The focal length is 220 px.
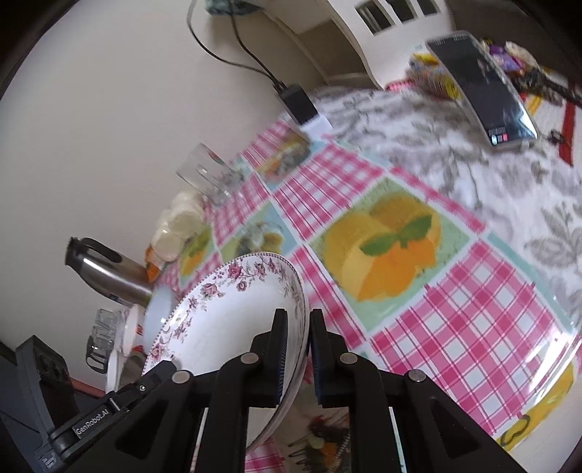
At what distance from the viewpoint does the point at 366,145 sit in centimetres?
25.7

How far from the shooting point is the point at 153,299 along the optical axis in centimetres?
31.9

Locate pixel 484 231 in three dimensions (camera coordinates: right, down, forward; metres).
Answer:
(0.152, -0.020, 0.130)

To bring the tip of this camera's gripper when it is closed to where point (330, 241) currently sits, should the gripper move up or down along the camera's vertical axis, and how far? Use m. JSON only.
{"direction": "up", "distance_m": 0.052}

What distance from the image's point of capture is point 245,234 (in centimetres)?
32.2

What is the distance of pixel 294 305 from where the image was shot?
0.484 feet

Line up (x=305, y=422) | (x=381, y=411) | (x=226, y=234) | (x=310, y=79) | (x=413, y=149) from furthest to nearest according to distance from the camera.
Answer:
(x=310, y=79), (x=226, y=234), (x=413, y=149), (x=305, y=422), (x=381, y=411)

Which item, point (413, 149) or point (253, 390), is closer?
point (253, 390)

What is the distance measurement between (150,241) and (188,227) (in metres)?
0.292

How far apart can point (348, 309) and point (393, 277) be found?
0.148 feet

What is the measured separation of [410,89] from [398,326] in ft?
1.227

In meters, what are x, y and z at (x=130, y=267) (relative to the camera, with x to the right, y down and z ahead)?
(-0.428, 0.029, 0.467)

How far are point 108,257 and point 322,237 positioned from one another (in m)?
0.487

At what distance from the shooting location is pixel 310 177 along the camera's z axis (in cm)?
29.2

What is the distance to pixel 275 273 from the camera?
0.168 metres

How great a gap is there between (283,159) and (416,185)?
241 millimetres

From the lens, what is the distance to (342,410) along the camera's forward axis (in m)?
0.139

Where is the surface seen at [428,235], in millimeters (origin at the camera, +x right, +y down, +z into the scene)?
(112, -18, 162)

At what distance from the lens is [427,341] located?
0.128m

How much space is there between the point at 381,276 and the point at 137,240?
70.6cm

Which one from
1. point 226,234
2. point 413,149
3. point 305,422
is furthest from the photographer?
point 226,234

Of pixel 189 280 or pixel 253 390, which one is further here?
pixel 189 280

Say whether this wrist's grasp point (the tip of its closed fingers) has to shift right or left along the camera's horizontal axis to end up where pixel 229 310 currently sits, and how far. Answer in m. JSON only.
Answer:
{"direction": "left", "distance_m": 0.060}

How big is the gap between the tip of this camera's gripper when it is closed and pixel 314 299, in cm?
7.8

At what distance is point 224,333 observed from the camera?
0.185m

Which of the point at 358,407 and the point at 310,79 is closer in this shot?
the point at 358,407

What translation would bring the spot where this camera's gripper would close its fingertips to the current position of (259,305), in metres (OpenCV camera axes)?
(-0.030, 0.003, 0.048)
